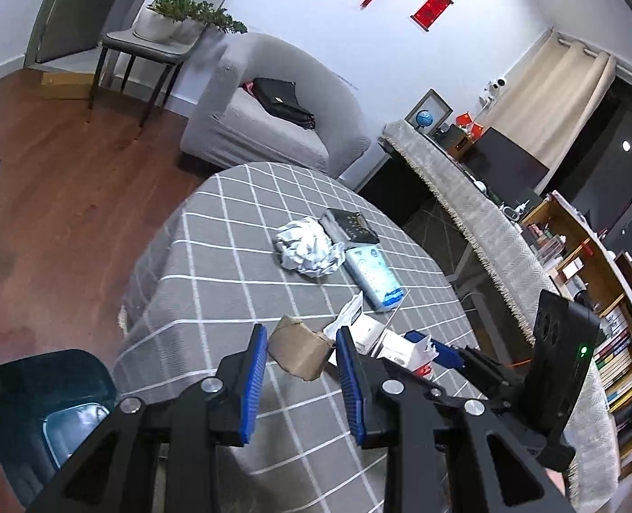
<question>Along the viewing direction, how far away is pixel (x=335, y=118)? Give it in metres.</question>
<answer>1.192 m.</answer>
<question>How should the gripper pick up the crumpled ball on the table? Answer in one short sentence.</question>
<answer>Close the jaws gently around its sides so it isn't squashed, then lift it straight up.</answer>
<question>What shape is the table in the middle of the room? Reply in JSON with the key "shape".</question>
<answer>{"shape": "round"}</answer>
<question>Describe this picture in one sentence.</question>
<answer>A robot gripper with blue-tipped jaws faces a table with a grey checked cloth and some litter-like items on it, in a room with a grey armchair, a plant on a chair and a cluttered bookshelf.</answer>
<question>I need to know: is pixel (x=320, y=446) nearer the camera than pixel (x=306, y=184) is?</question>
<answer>Yes.</answer>
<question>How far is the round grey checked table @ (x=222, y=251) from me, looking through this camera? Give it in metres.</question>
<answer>0.208 m.</answer>
